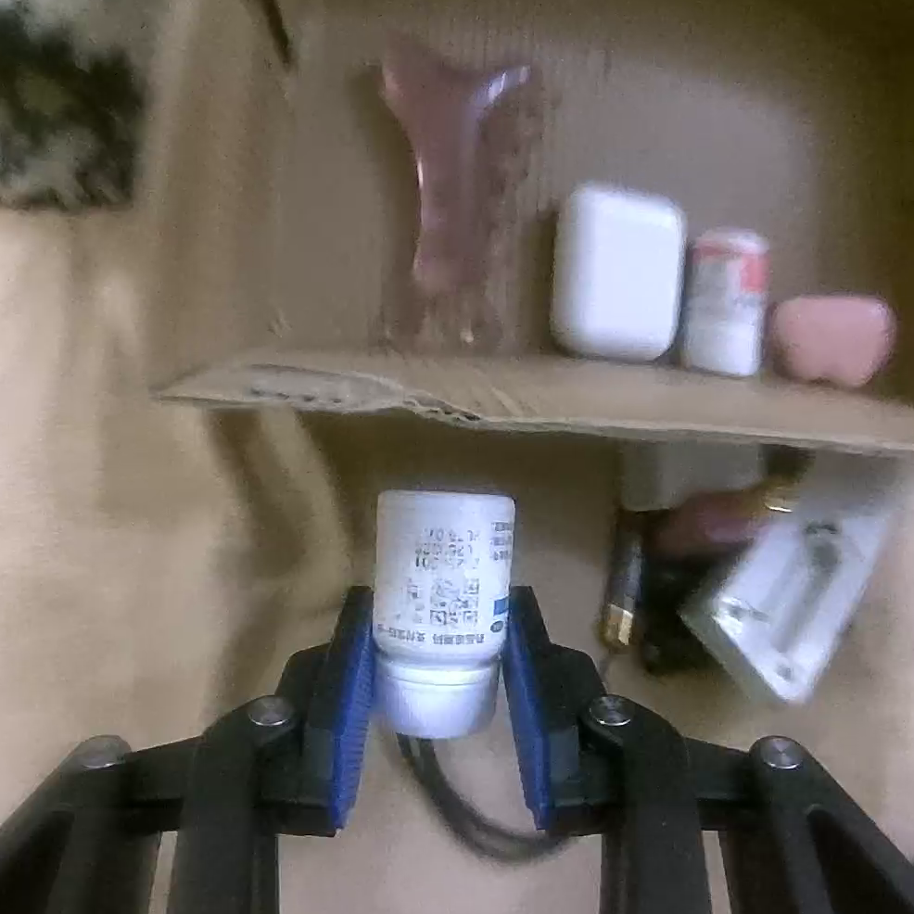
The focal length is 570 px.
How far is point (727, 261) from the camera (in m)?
0.162
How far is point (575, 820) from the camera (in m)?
0.065
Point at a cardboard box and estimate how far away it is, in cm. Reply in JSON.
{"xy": [767, 24], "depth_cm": 15.7}
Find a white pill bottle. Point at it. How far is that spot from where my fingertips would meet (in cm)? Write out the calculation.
Where the fingertips would meet: at (435, 597), depth: about 13.1 cm
White pill bottle: at (442, 577), depth: about 10.0 cm
Forward = object depth - fingertip depth = 10.0 - 13.1 = -3.1 cm
Right of the fingertips: about 0.1 cm
Down from the fingertips: about -1.2 cm
Total distance = sqrt(forward^2 + right^2 + down^2) = sqrt((-3.1)^2 + 0.1^2 + (-1.2)^2) = 3.3 cm
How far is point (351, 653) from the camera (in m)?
0.098
